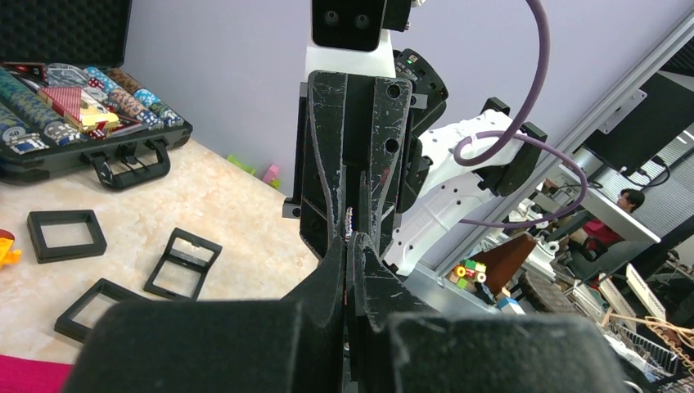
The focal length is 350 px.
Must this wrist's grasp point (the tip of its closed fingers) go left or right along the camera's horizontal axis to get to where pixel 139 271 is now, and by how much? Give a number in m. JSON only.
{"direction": "left", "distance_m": 0.298}

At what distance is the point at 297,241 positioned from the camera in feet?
2.434

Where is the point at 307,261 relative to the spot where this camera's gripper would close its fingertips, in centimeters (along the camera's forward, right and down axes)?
(55.9, -9.1, 11.1)

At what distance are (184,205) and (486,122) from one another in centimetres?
52.1

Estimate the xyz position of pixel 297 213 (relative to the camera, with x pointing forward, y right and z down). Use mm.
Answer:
(235, -37, 11)

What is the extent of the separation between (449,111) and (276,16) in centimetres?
41.5

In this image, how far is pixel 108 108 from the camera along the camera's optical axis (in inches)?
24.10

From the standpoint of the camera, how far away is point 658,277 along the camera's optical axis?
375.1 cm

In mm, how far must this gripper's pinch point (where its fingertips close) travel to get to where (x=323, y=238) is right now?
62

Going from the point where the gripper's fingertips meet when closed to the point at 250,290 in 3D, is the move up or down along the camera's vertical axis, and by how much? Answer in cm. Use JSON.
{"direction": "down", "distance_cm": 13.3}

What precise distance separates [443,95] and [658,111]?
31.79 inches

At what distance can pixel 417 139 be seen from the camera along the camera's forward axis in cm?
32.8

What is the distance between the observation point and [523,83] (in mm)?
740

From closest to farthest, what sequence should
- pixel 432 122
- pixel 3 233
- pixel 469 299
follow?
pixel 432 122
pixel 3 233
pixel 469 299

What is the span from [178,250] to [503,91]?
69.9 centimetres

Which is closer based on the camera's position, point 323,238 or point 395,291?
point 395,291

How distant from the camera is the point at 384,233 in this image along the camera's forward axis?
0.218 metres

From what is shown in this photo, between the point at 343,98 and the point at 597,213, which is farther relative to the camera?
the point at 597,213

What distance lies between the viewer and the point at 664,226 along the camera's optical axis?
373.1 centimetres

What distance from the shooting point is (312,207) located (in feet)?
0.702

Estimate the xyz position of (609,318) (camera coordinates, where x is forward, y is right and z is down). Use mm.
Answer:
(2767, 2031, 968)

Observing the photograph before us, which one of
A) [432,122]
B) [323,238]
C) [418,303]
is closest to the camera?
[418,303]

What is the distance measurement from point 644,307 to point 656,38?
3056 millimetres

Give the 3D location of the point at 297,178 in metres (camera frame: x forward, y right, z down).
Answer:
(0.236, -0.037, -0.012)

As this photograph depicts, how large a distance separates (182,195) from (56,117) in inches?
8.52

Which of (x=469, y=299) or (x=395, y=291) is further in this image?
(x=469, y=299)

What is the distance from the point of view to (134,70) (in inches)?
31.16
